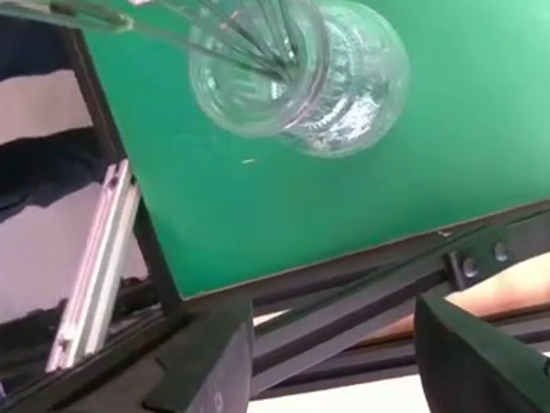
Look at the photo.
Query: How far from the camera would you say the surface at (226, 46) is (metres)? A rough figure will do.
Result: 0.16 m
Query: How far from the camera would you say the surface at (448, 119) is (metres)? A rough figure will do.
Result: 0.26 m
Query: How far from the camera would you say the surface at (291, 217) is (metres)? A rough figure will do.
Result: 0.30 m
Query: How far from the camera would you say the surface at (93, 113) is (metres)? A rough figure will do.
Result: 0.36 m
